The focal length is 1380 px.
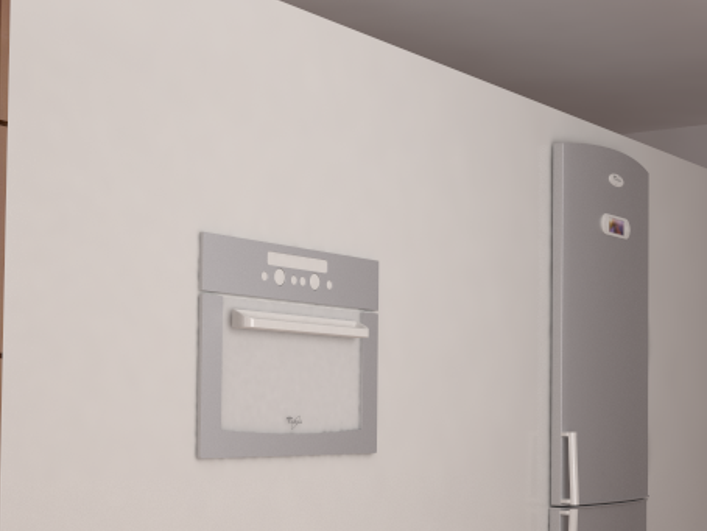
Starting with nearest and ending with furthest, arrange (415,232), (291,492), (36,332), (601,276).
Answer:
1. (36,332)
2. (291,492)
3. (415,232)
4. (601,276)

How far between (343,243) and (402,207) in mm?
267

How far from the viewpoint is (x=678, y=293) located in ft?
15.6

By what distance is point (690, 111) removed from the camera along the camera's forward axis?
250 inches

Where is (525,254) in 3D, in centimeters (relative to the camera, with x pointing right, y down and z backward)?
(48, -3, -388)

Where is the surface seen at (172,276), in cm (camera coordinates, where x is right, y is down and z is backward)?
(-36, 2, -272)

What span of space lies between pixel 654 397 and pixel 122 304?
2.45 metres

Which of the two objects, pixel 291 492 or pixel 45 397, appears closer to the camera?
pixel 45 397

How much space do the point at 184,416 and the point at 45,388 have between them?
361 millimetres

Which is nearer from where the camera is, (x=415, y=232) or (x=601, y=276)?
(x=415, y=232)

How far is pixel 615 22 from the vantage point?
16.2 feet

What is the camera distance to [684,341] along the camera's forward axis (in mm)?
4771

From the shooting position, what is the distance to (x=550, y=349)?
13.0 ft

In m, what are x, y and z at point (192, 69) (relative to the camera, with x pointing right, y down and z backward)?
(-0.32, -0.39, -2.80)

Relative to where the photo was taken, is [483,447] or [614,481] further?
[614,481]

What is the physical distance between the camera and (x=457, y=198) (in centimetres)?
360

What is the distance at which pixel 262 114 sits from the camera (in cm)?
297

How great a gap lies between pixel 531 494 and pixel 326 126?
4.29ft

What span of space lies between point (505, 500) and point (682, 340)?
1.32m

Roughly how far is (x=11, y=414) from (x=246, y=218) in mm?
740

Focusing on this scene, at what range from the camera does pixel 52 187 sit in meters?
2.48

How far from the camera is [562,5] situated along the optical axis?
15.6ft

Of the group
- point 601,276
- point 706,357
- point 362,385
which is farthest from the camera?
point 706,357
